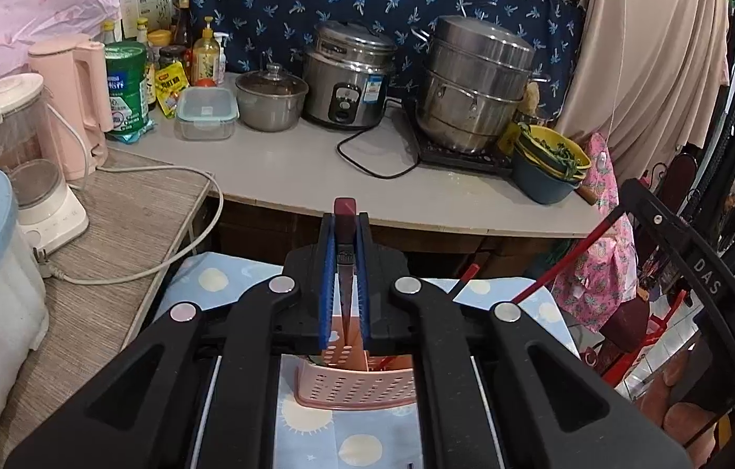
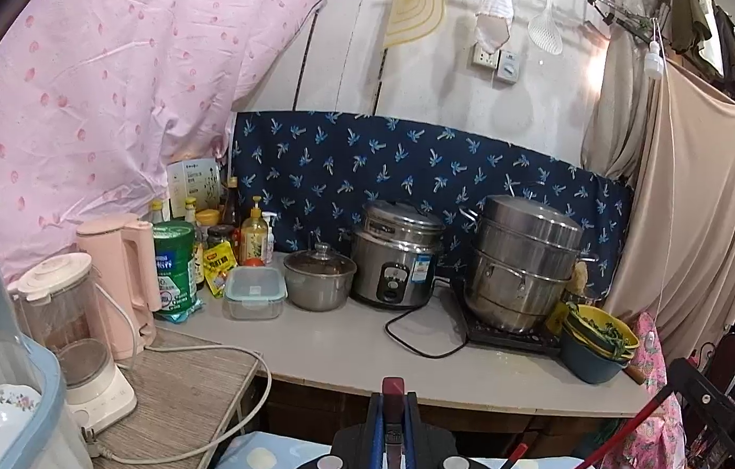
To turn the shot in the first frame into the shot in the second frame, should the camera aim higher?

Yes

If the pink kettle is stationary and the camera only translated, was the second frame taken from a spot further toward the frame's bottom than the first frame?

No

